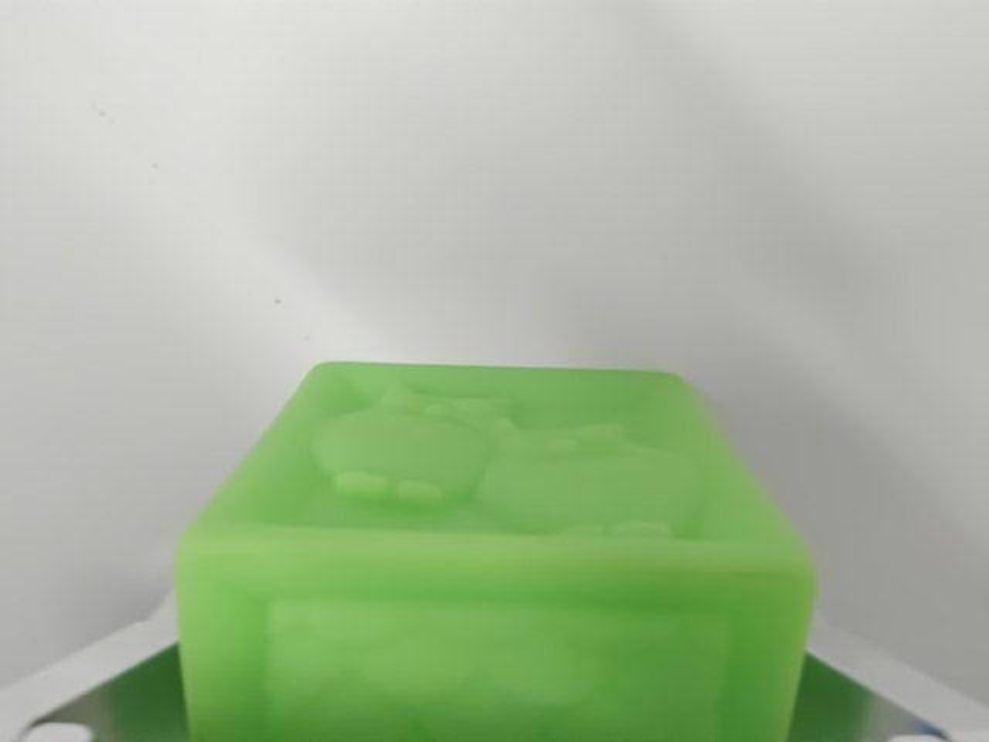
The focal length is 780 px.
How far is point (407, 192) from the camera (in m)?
0.10
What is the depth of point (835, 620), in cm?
12.4
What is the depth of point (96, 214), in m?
0.11
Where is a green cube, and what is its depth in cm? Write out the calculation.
Pixel: (452, 552)
Endpoints: (180, 552), (805, 552)
Apparent size = 805 - 180 = 625 px
True size ≈ 5.5 cm
Depth = focal length * true size / apparent size = 780 * 5.5 / 625 = 6.9 cm
